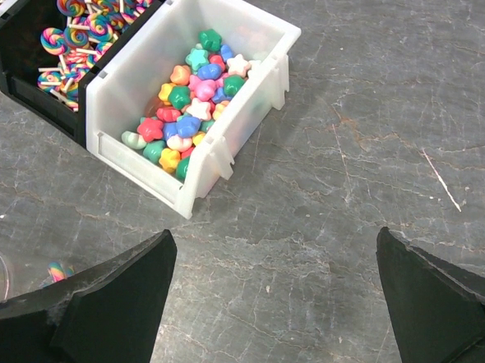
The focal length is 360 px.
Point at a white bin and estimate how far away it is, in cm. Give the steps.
Pixel: (259, 36)
Edges: (129, 41), (251, 132)
Span in the image = √((251 − 129)² + (132 − 41)²) = 152 px
Physical span ≈ 12.9 cm
Distance from the camera = focal length × physical span / span in the image = 360 × 12.9 / 152 = 30.6 cm
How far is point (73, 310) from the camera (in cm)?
7.5
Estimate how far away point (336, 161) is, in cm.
34.2
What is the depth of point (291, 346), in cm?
29.3
